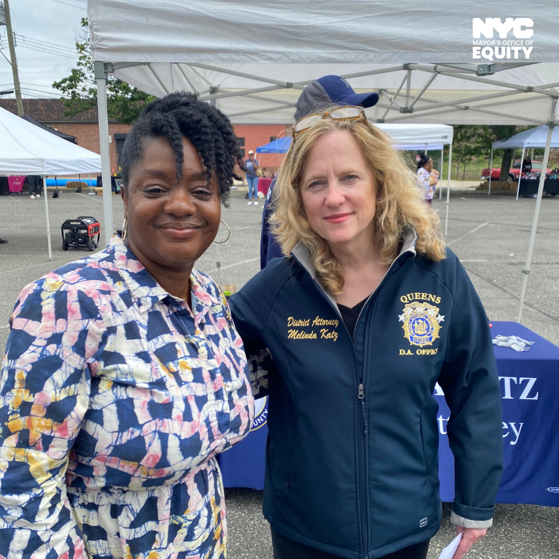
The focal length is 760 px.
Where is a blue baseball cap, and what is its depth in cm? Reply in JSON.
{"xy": [331, 96], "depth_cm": 241.4}
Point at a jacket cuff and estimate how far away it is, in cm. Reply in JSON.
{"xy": [472, 512], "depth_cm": 194.9}
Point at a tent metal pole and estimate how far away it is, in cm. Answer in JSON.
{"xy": [537, 214], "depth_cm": 392.1}
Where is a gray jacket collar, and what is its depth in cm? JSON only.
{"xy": [310, 268], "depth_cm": 195.1}
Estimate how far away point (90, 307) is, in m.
1.628
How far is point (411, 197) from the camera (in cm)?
202.2
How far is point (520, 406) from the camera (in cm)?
274.8
